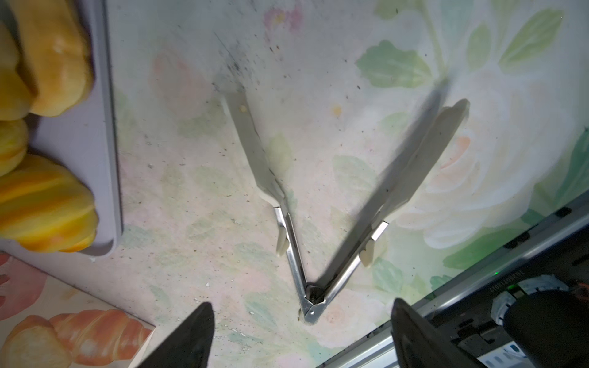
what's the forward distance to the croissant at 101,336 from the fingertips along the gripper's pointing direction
approx. 8.4 cm

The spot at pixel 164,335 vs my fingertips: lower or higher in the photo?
lower

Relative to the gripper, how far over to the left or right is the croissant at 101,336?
left 22.7 cm

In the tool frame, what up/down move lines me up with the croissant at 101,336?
down 15.8 cm

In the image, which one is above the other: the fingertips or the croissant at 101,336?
the fingertips

